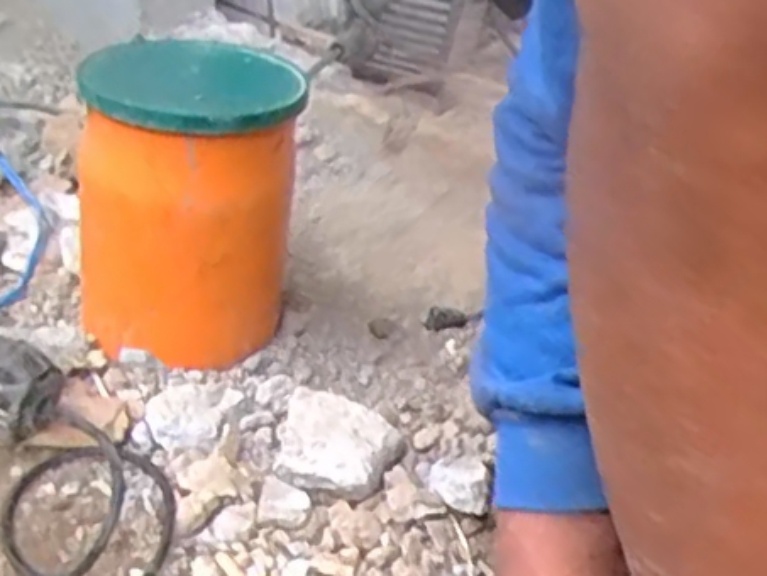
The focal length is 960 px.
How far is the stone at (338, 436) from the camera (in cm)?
65.7
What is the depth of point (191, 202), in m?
0.679
